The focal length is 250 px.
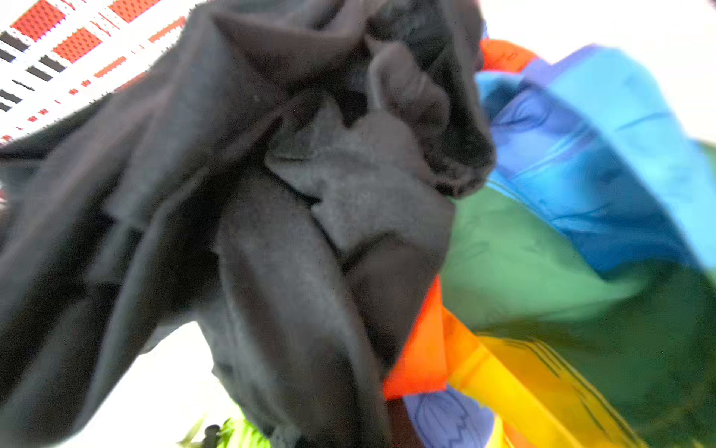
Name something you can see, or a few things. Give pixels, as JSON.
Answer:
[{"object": "black cloth", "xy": [310, 194]}]

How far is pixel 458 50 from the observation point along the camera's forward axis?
6.7cm

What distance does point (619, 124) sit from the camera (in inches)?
2.44

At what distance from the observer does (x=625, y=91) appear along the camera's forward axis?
64mm

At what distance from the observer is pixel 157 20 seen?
0.32 meters

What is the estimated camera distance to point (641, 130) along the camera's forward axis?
0.06m

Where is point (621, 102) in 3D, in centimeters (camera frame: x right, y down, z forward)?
(6.5, -2.8, 6.3)

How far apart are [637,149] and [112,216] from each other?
0.381 feet

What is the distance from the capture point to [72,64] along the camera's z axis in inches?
13.71

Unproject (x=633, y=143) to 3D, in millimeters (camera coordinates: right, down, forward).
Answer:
(65, -17, 60)

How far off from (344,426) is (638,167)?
8.7cm

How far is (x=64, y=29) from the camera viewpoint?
312 millimetres

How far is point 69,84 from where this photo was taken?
0.37 meters

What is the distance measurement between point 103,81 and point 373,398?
558 mm
